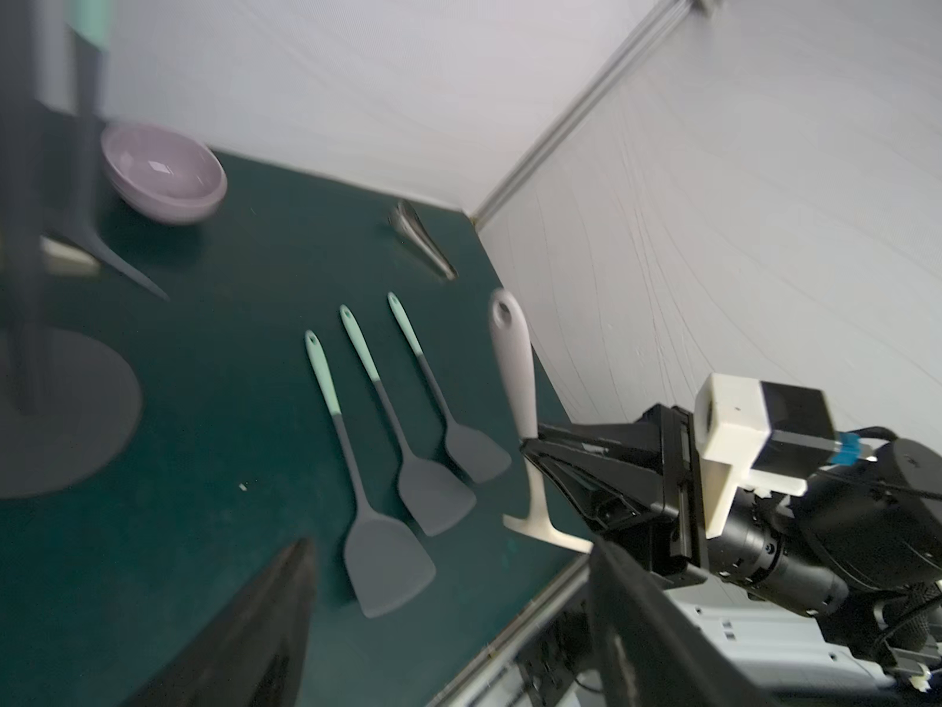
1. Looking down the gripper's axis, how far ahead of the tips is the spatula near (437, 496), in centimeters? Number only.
30.1
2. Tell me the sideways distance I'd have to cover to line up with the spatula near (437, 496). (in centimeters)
left: 1.8
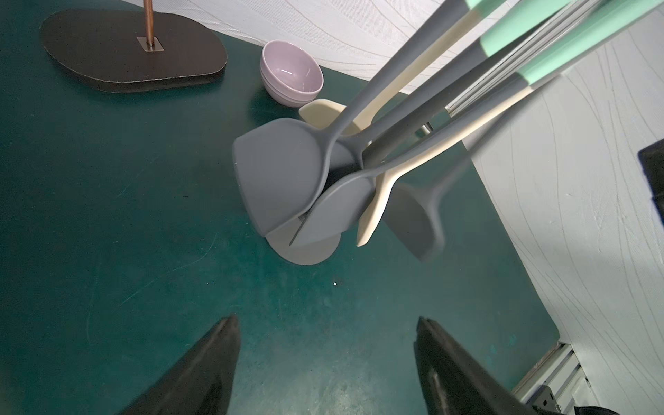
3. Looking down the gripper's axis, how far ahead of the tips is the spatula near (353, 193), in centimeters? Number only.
9.5
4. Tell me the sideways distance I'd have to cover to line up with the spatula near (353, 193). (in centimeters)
right: 1.9
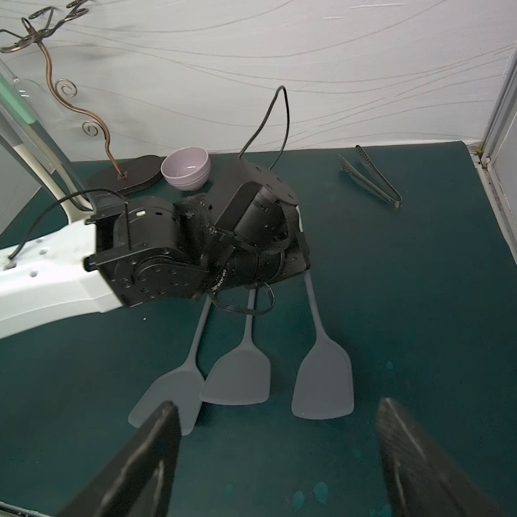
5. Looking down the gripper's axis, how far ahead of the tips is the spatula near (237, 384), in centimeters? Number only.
21.7
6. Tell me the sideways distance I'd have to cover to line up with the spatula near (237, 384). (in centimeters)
left: 5.3
